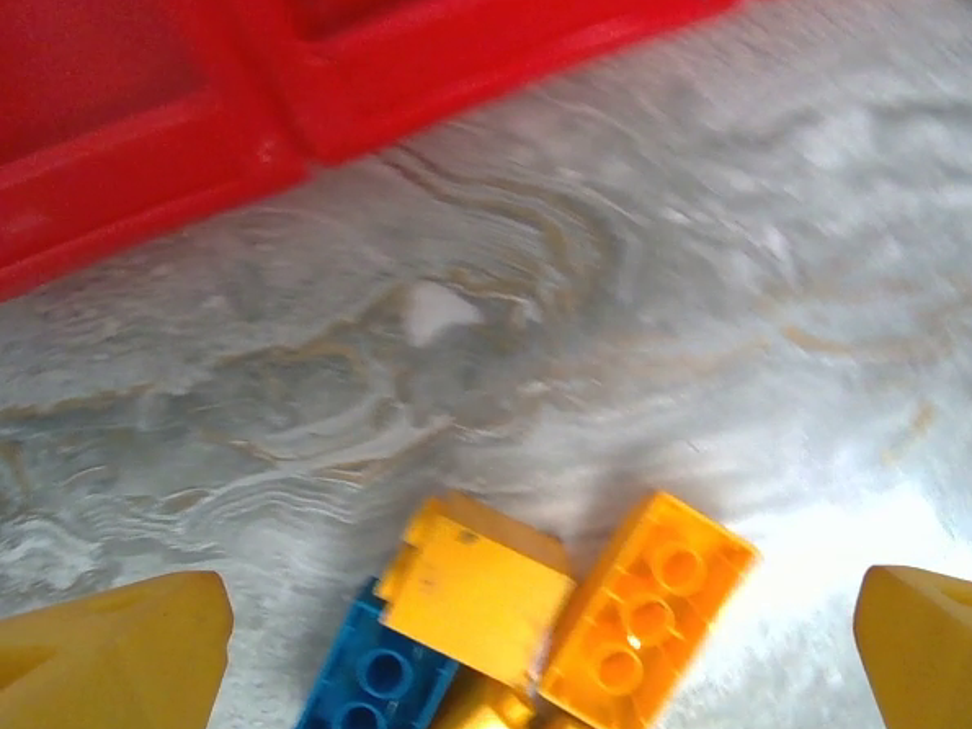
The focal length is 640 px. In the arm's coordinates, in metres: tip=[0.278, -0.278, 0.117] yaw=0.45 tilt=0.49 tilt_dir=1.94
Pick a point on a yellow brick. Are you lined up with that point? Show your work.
Yellow brick: at (477, 585)
Where the gripper would land: (526, 495)
Error right in the picture ≈ -0.013 m
Error up in the picture ≈ -0.017 m
Picture right, in the arm's axes = (cos(yaw), sin(yaw)) = (cos(0.45), sin(0.45)) = (0.900, 0.435)
Picture up, in the arm's axes = (-sin(yaw), cos(yaw)) = (-0.435, 0.900)
Move = error right × picture right + error up × picture up = -0.013 × (0.900, 0.435) + (-0.017) × (-0.435, 0.900) = (-0.004, -0.021) m
Target = tip + move = (0.278, -0.278) + (-0.004, -0.021) = (0.274, -0.299) m
Length of the move = √((-0.004)² + (-0.021)²) = 0.021 m
Lined up (within 0.02 m)? 0.021 ≥ 0.02, so no
